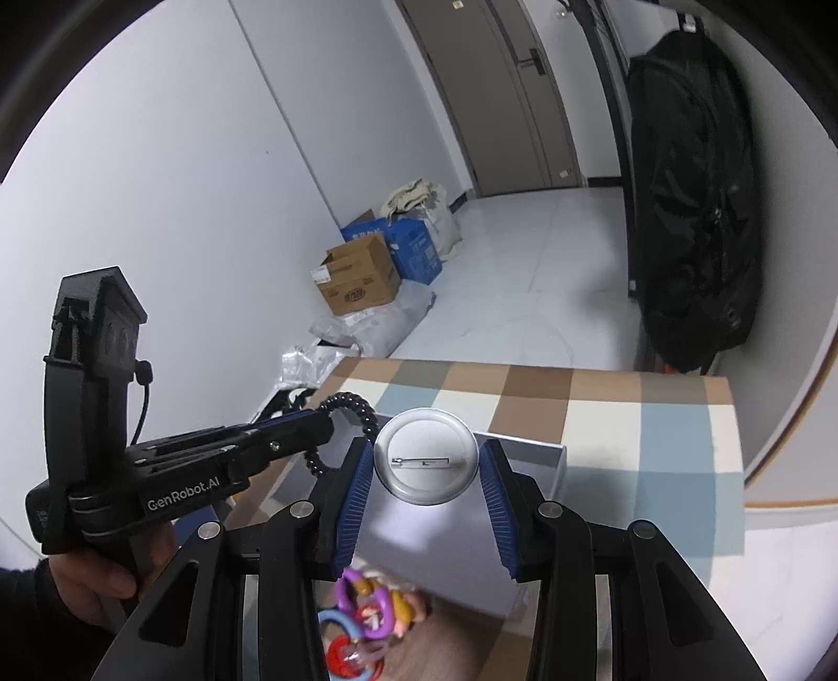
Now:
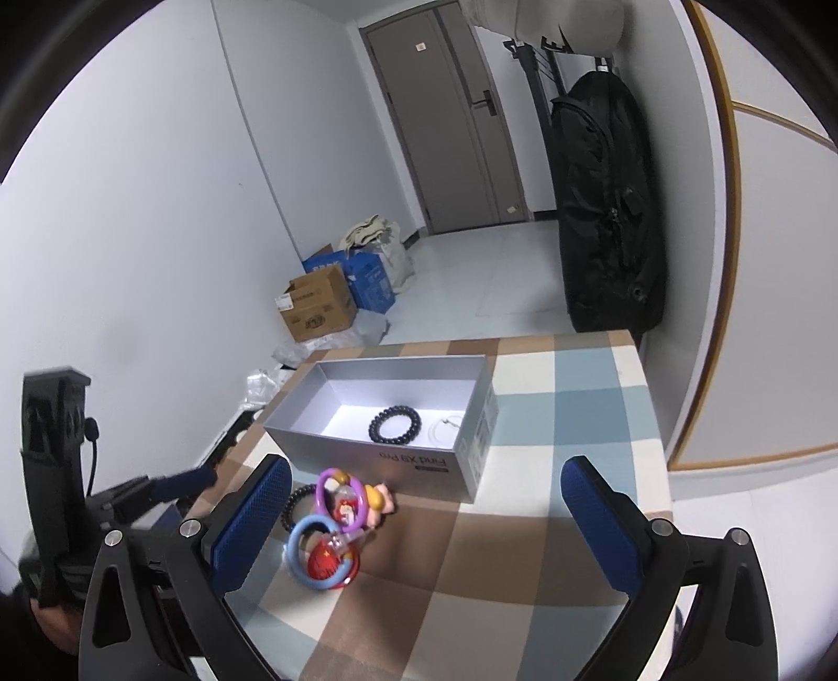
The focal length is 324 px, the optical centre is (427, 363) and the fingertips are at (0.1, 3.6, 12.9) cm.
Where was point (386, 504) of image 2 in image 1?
[417, 615]
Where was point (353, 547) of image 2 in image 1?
[375, 655]
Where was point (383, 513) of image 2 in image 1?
[412, 621]
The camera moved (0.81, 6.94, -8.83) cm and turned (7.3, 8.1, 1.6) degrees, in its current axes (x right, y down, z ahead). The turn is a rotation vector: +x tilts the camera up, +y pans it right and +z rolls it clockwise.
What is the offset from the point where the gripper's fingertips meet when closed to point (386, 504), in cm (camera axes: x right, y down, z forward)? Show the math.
Match in image 1: (417, 615)
Lens distortion: too large to triangulate
Estimated depth ≈ 22.0 cm
Right of the camera ≈ -3.0 cm
Down from the camera ≈ 10.3 cm
From the fingertips = (right, down, depth) − fingertips = (-3.0, 10.3, 22.0) − (0.1, 3.6, 12.9) = (-3.1, 6.7, 9.1) cm
Between the fingers? no
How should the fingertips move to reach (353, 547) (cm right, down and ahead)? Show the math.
Match in image 1: (375, 655)
Lens distortion: too large to triangulate
Estimated depth ≈ 20.1 cm
Right of the camera ≈ -5.3 cm
Down from the camera ≈ 13.2 cm
From the fingertips = (right, down, depth) − fingertips = (-5.3, 13.2, 20.1) − (0.1, 3.6, 12.9) = (-5.4, 9.6, 7.2) cm
Between the fingers? no
